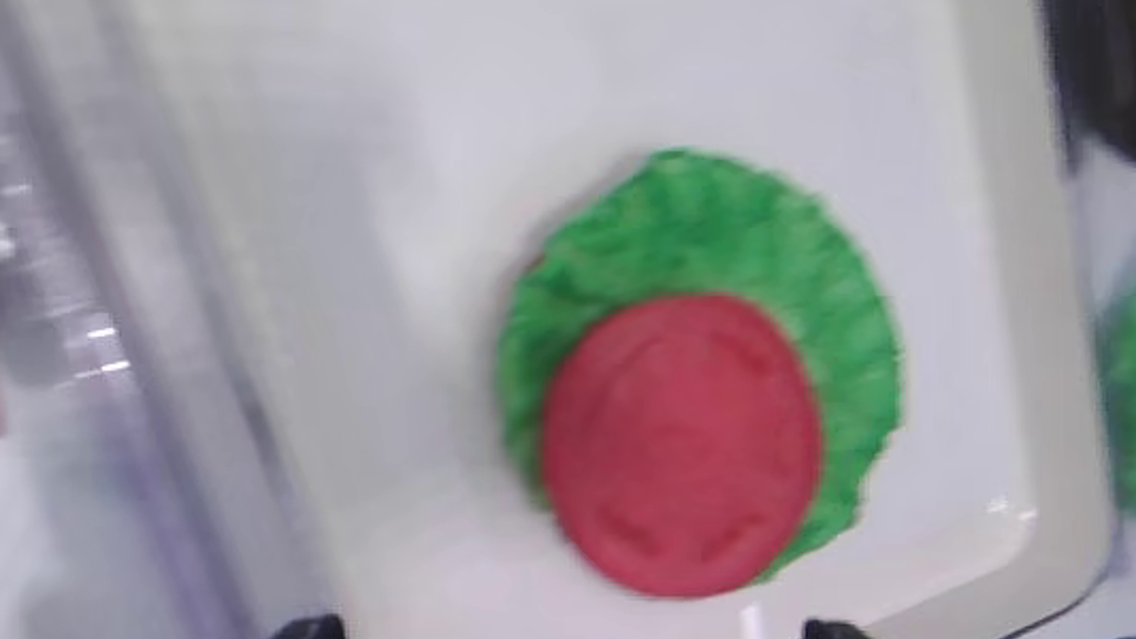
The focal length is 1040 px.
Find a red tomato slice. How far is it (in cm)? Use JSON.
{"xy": [680, 435], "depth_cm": 25.0}
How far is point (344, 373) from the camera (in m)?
0.257
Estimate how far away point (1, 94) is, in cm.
22.0
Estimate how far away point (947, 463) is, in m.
0.336
